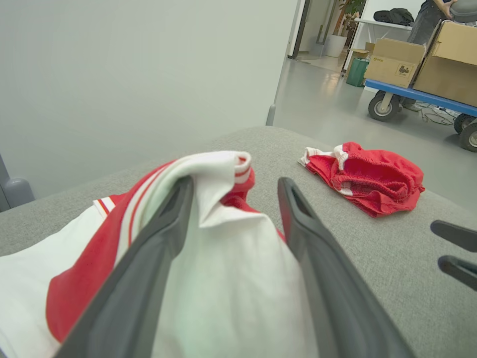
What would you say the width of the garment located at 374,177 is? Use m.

My estimate is 0.082 m.

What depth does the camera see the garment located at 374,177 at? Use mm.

The garment located at 374,177 sits about 339 mm away.

